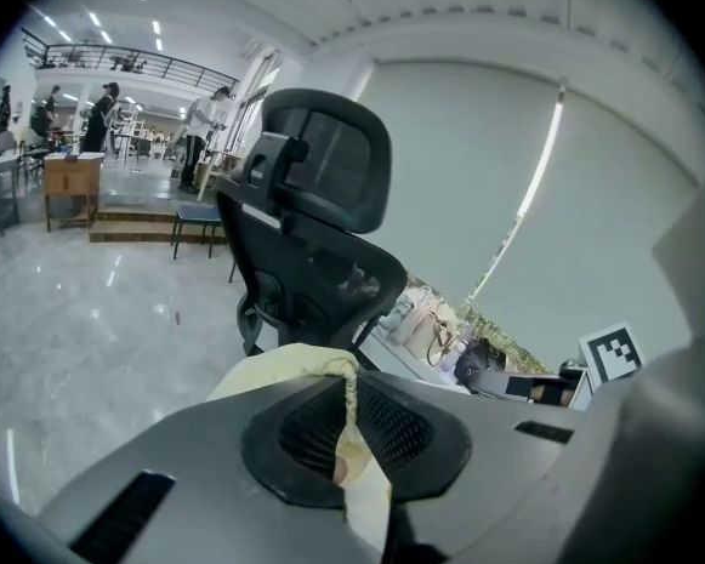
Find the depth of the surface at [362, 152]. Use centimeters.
24.0 cm.
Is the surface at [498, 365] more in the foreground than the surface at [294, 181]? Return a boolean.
False
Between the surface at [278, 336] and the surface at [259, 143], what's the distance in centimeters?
50.2 cm.
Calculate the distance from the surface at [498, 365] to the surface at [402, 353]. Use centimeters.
65.8 cm.
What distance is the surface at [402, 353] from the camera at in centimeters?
110.8 cm.
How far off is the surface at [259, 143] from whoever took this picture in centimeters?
21.3 cm.
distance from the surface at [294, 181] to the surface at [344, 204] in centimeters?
9.0 cm.
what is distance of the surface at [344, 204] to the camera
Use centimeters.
26.5 cm.
